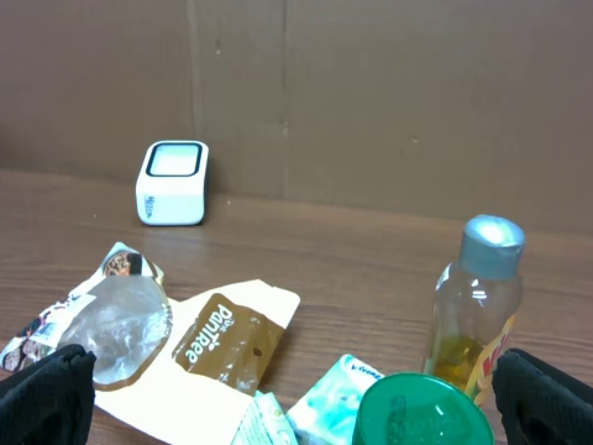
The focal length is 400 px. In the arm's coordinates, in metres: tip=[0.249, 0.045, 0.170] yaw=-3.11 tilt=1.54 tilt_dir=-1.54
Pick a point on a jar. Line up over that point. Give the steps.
Jar: at (419, 414)
Going straight down, the gripper lands: below the image
Error right in the image ≈ 0.061 m
Error up in the image ≈ 0.066 m
Image right, in the arm's axes = (cos(yaw), sin(yaw)) = (cos(-3.11), sin(-3.11)) = (-1.000, -0.032)
Image up, in the arm's axes = (-sin(yaw), cos(yaw)) = (0.032, -1.000)
Move = error right × image right + error up × image up = 0.061 × (-1.000, -0.032) + 0.066 × (0.032, -1.000) = (-0.059, -0.068) m
Goal = tip + move = (0.249, 0.045) + (-0.059, -0.068) = (0.190, -0.023) m
Distance to move = √((-0.059)² + (-0.068)²) = 0.090 m
Lined up before moving (within 0.02 m)? 0.090 ≥ 0.02, so no
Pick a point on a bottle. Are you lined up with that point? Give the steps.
Bottle: at (475, 308)
Going straight down, the gripper lands: below the image
Error right in the image ≈ 0.097 m
Error up in the image ≈ 0.109 m
Image right, in the arm's axes = (cos(yaw), sin(yaw)) = (cos(-3.11), sin(-3.11)) = (-1.000, -0.032)
Image up, in the arm's axes = (-sin(yaw), cos(yaw)) = (0.032, -1.000)
Move = error right × image right + error up × image up = 0.097 × (-1.000, -0.032) + 0.109 × (0.032, -1.000) = (-0.094, -0.112) m
Goal = tip + move = (0.249, 0.045) + (-0.094, -0.112) = (0.155, -0.067) m
Distance to move = √((-0.094)² + (-0.112)²) = 0.146 m
Lined up (within 0.02 m)? 0.146 ≥ 0.02, so no
